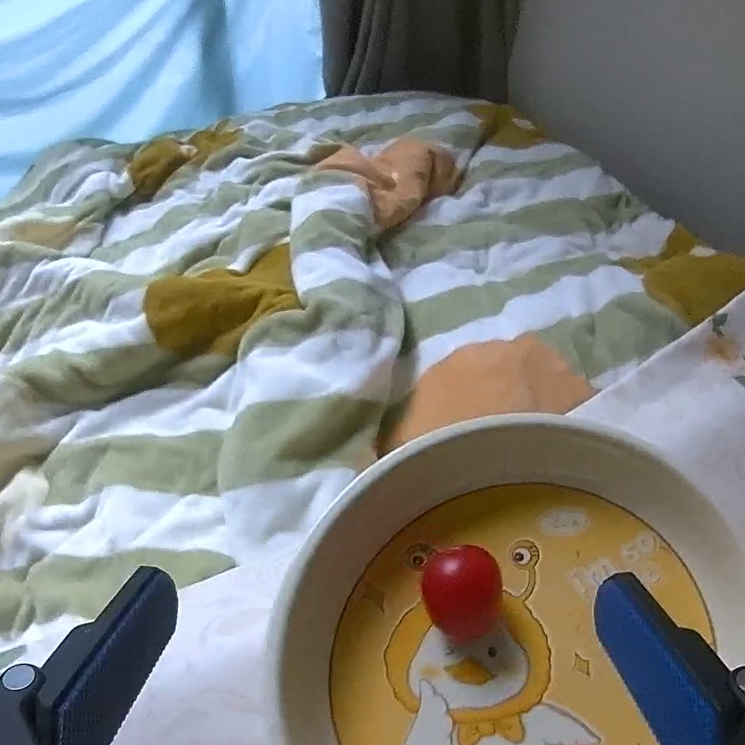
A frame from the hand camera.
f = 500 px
Q1. Determine the physical width of the red cherry tomato at (461, 579).
A1. 1.1 inches

Q2. In three-dimensional space, how far apart are the red cherry tomato at (461, 579) and the striped blanket at (151, 358)?
A2. 17.1 inches

Q3. Which of these two is further from the camera: the striped blanket at (151, 358), the red cherry tomato at (461, 579)?
A3. the striped blanket

